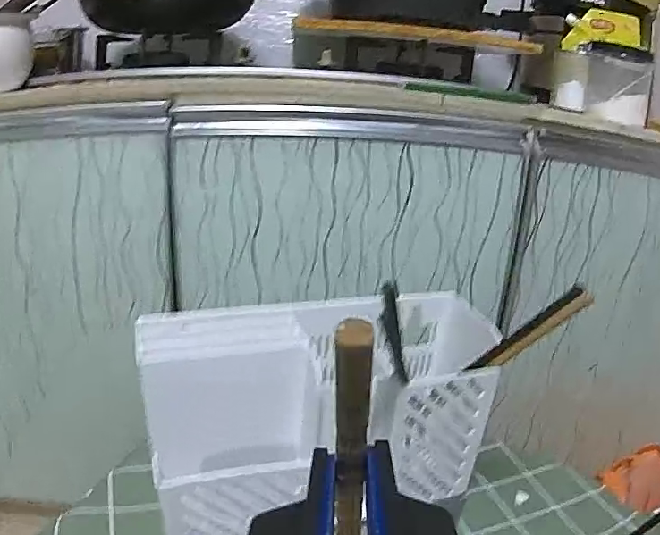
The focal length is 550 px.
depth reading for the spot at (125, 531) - 0.388m
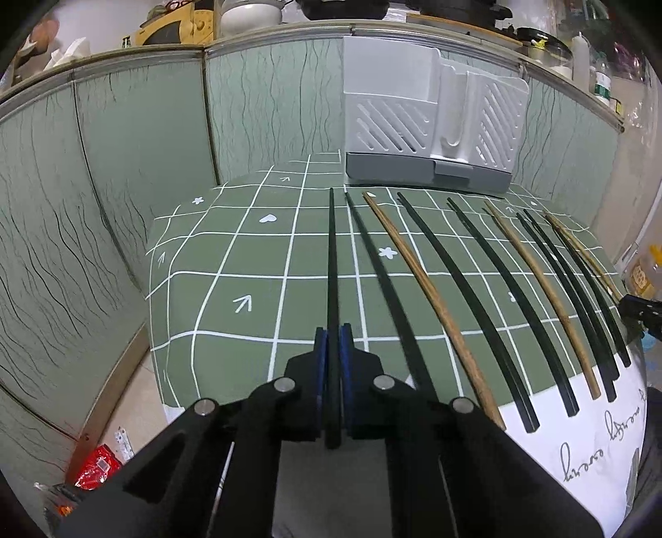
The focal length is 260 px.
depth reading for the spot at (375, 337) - 0.134m
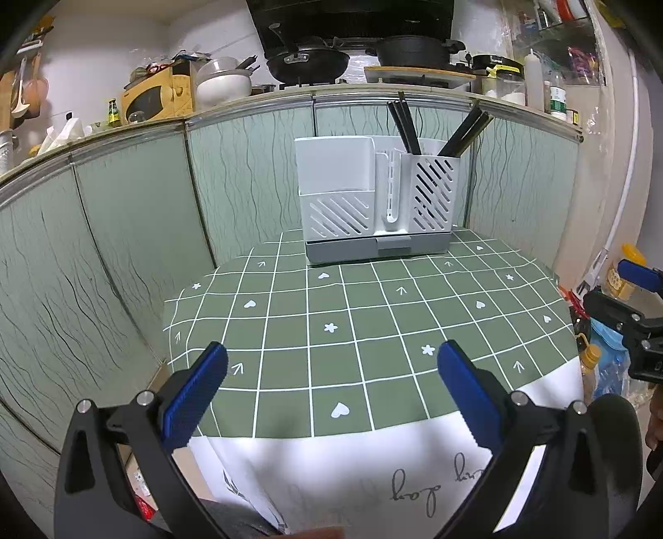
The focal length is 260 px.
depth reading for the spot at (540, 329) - 0.237m
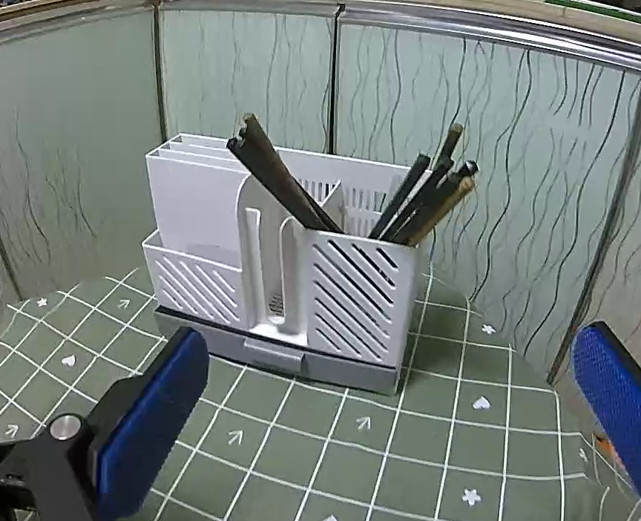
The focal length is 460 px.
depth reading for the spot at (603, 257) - 0.542m
